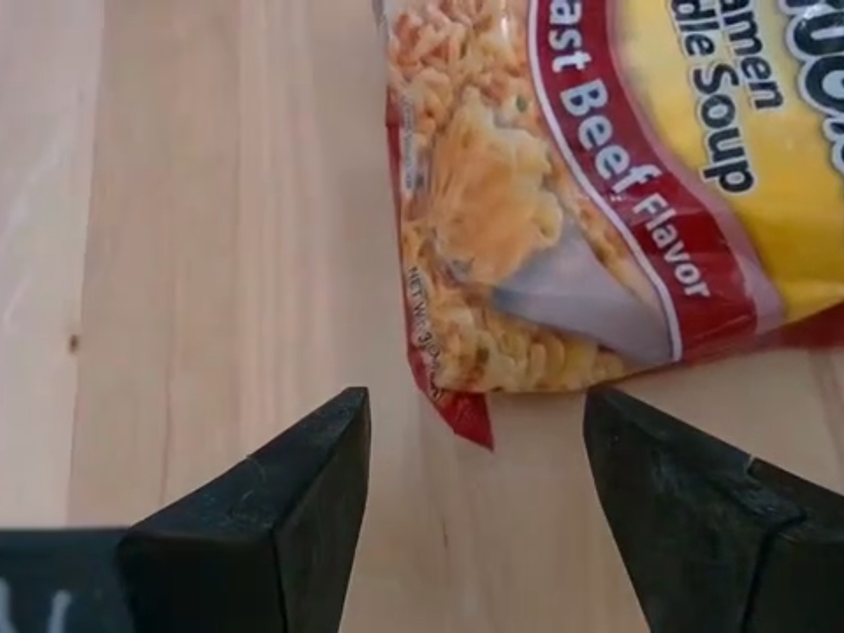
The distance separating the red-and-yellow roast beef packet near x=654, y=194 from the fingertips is 2.2 inches.
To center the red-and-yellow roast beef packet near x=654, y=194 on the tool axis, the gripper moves 1.4 inches right and 1.6 inches up.
